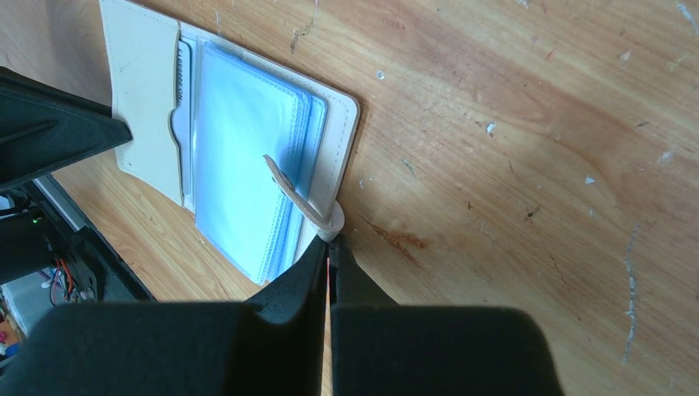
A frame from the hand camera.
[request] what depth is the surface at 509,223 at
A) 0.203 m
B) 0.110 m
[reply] B
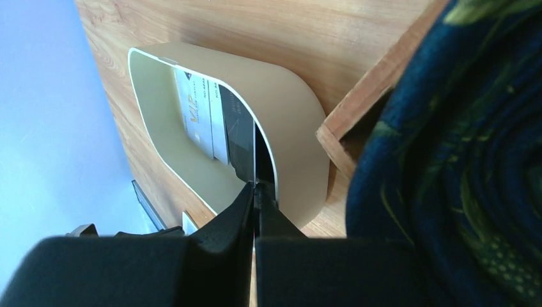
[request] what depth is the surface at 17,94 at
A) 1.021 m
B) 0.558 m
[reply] B
